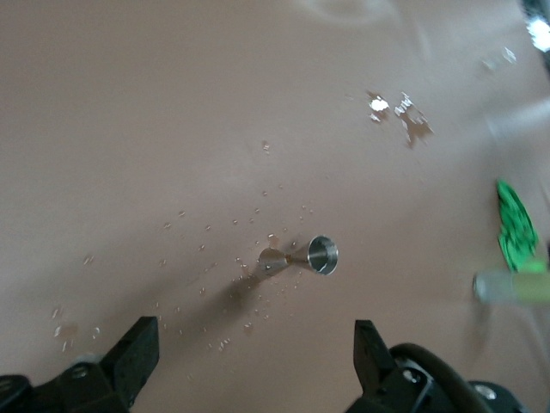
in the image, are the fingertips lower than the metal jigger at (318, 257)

Yes.

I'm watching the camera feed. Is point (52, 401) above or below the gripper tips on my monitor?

Point (52, 401) appears below the gripper tips in the image.

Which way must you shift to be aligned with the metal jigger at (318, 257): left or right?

Looks like right.

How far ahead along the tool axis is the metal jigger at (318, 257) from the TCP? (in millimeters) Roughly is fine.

I'd say 237 mm.

